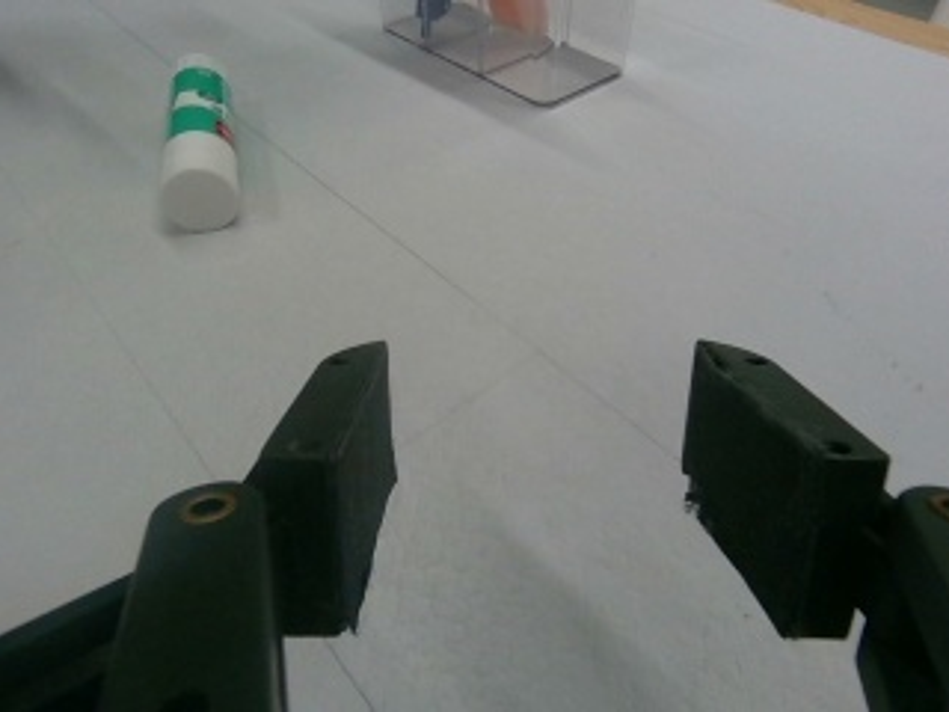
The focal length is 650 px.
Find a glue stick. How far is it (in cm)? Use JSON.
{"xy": [197, 161], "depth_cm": 21.7}
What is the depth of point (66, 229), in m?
0.23
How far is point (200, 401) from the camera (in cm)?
18.0
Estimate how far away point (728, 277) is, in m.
0.21
